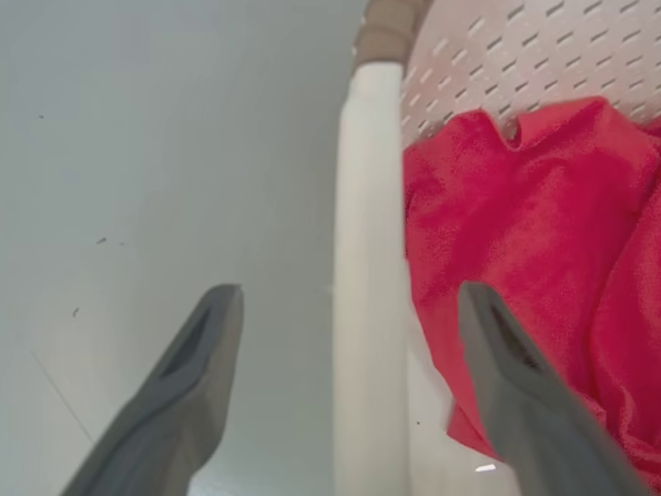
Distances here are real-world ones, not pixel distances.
Query: distance pixel (132, 331) and pixel (617, 175)
Result: 21.3 centimeters.
Query: I'd like to know the distance between pixel (242, 269) and pixel (646, 103).
Result: 18.4 centimeters.
Query: distance from pixel (301, 419) to pixel (46, 299)?
Result: 12.2 centimeters.
Query: Pixel (46, 299) — depth?
Result: 23.8 centimeters.
Query: How far back from the lens is pixel (646, 103)?
Result: 21.3 centimeters.
Query: What's the depth to pixel (242, 269)?
Result: 24.6 centimeters.
